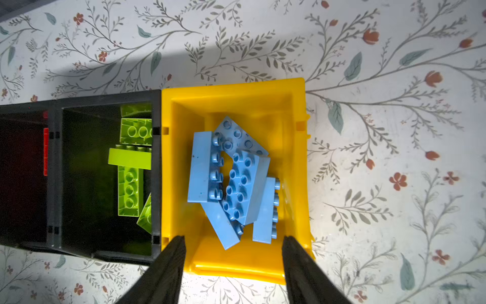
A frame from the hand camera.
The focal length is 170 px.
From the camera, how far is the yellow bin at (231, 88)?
13.9 cm

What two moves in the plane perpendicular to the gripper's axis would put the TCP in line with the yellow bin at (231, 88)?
left: 0.5 cm; up: 6.7 cm

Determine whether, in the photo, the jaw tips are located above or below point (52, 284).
above

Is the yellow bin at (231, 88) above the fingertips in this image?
yes

